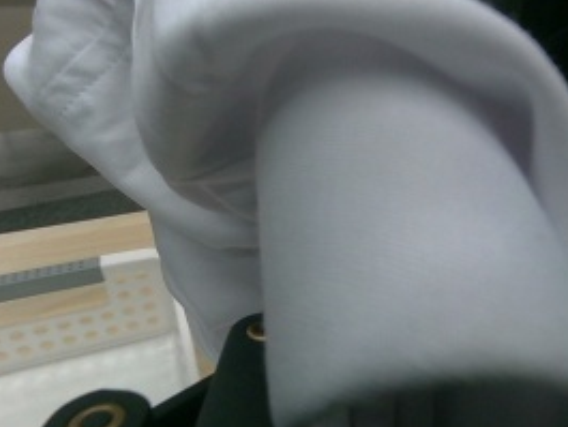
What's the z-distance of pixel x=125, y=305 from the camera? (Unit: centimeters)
34.0 cm
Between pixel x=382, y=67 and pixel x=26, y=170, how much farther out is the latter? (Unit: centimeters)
169.0 cm
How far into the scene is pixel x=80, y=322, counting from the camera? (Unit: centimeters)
33.7 cm
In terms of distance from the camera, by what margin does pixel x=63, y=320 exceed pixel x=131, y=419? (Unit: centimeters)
26.4 cm
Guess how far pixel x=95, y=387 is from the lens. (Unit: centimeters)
32.8 cm
